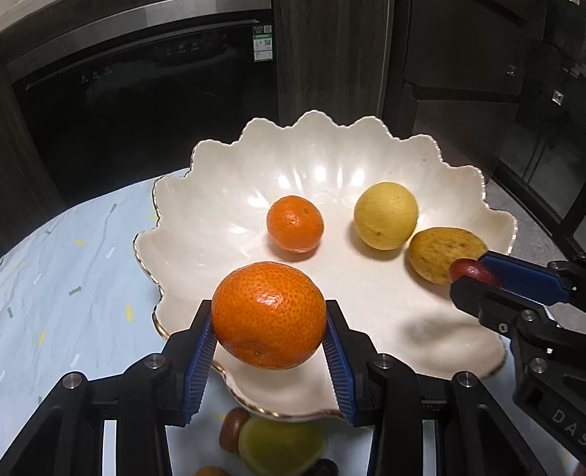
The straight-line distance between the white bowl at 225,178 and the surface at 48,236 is 23.0 cm.
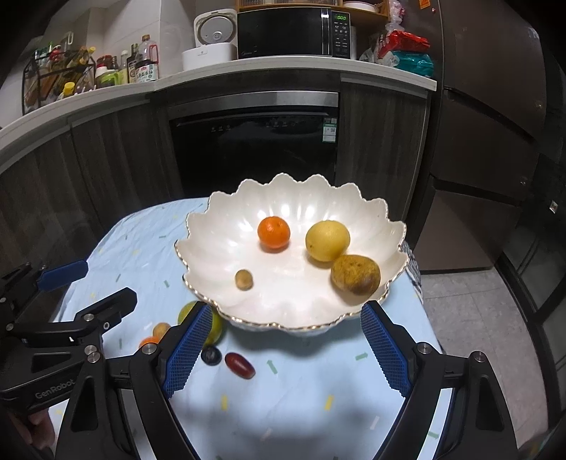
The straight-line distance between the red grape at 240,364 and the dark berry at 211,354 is 3.4 cm.
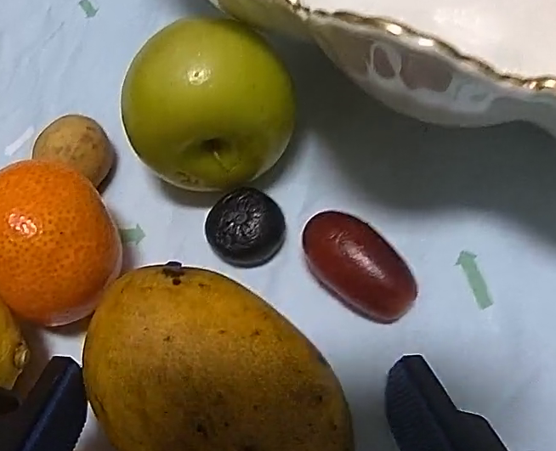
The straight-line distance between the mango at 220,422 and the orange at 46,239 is 6.1 cm.
